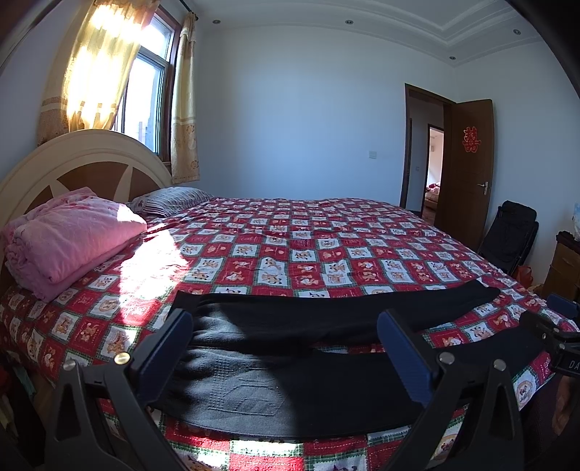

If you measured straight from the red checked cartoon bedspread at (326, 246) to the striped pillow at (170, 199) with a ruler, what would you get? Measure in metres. ~1.00 m.
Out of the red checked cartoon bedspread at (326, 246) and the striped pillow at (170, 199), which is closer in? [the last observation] The red checked cartoon bedspread.
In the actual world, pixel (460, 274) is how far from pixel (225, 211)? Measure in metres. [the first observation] ~1.17 m.
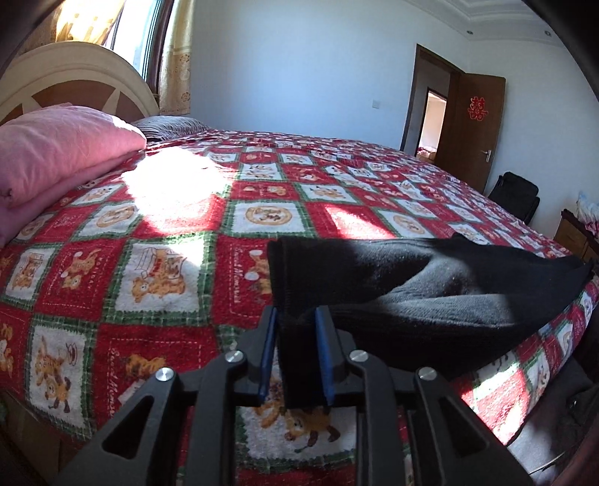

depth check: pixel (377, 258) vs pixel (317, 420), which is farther Pixel (377, 258).
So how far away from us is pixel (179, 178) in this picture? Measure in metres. ~0.35 m.
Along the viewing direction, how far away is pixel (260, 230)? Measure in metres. ~0.23 m.
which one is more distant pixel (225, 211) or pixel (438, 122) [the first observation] Pixel (438, 122).
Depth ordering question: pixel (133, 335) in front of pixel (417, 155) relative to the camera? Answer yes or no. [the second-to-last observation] Yes.
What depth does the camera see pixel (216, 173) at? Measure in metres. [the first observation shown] ~2.37 m.
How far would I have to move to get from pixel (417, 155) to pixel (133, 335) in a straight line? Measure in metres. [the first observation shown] ~4.88 m.
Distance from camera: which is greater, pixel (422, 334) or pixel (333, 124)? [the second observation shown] Pixel (333, 124).
